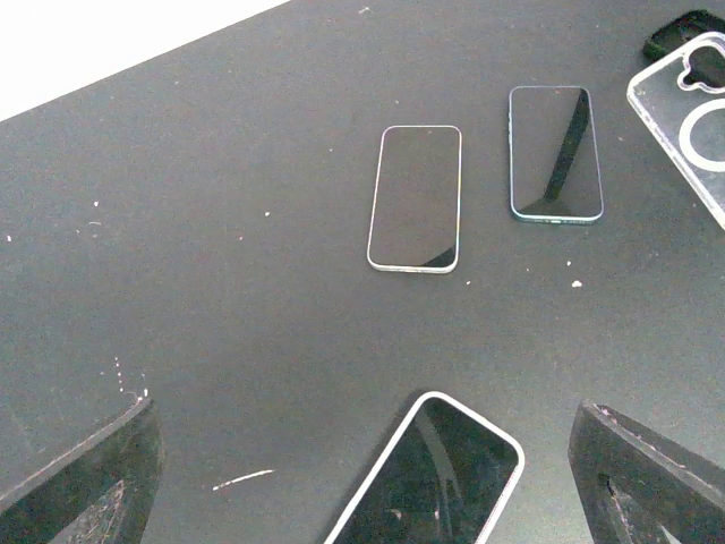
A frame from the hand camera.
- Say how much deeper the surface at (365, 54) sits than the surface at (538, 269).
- Around 13.7 centimetres.
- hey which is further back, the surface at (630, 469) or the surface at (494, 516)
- The surface at (494, 516).
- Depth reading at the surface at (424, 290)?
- Around 34.4 centimetres.
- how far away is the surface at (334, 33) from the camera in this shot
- Around 50.2 centimetres.
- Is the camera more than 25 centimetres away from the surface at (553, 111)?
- Yep.
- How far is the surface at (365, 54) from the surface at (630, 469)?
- Around 48.9 centimetres.
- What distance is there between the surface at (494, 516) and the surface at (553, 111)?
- Around 33.9 centimetres.
